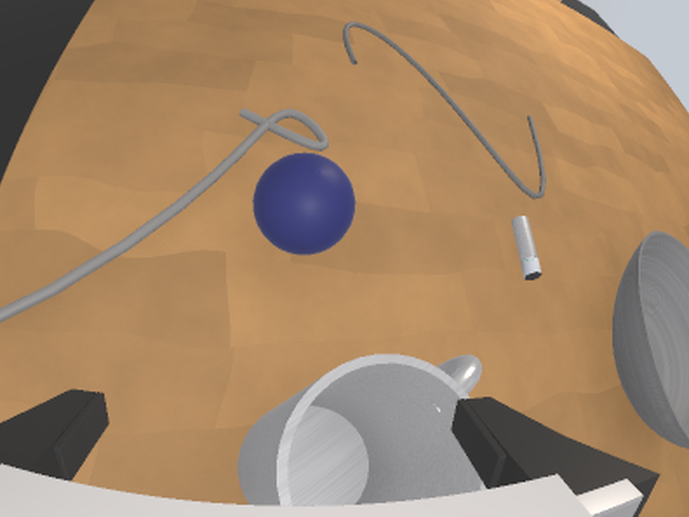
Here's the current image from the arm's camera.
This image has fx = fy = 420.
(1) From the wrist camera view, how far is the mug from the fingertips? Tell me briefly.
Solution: The gap is 0.124 meters.
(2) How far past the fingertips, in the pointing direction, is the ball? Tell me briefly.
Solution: Around 0.121 meters forward.
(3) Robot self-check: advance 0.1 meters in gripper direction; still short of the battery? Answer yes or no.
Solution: yes
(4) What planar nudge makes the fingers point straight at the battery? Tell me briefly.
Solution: Approximately 0.182 meters to the right and 0.006 meters up.
